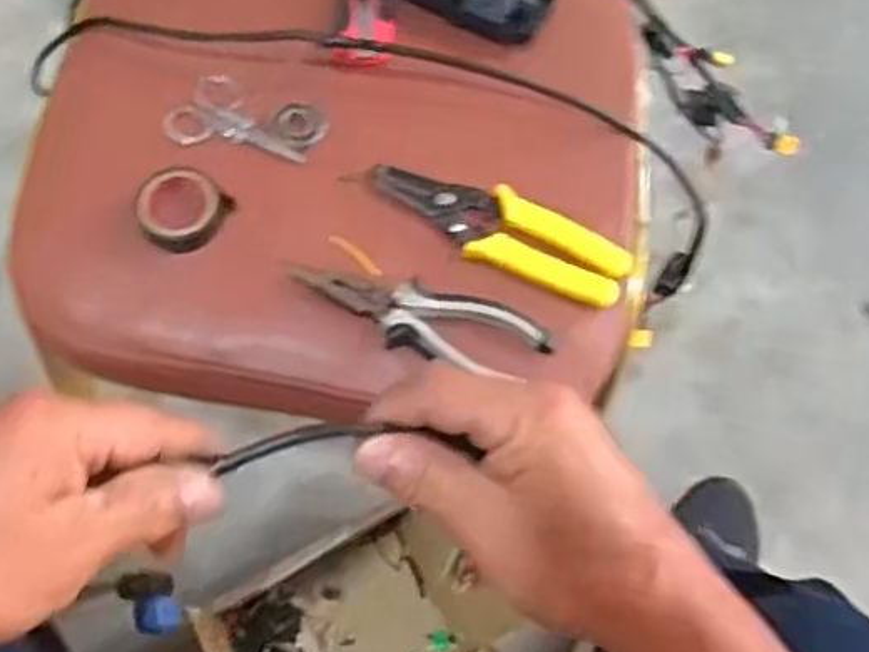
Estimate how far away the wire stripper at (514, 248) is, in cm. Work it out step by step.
Endpoints: (370, 175), (627, 281)
True size ~ 16.8 cm
Size in pixels = sqrt((627 - 370)**2 + (281 - 175)**2) = 278 px
Focal length ~ 960 px
Depth = focal length * true size / size in pixels = 960 * 16.8 / 278 = 58.0 cm
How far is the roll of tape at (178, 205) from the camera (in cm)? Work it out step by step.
Endpoints: (141, 184), (213, 237)
True size ~ 5.3 cm
Size in pixels = sqrt((213 - 141)**2 + (237 - 184)**2) = 89 px
Depth = focal length * true size / size in pixels = 960 * 5.3 / 89 = 57.2 cm
